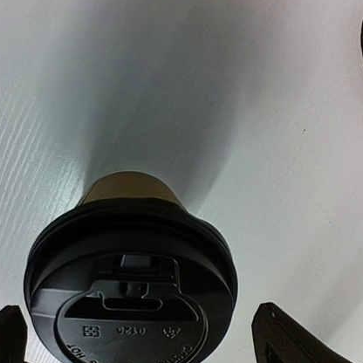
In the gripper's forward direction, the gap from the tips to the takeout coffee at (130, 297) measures 0.007 m.
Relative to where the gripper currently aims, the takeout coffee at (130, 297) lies 0.003 m to the left and 0.007 m up.
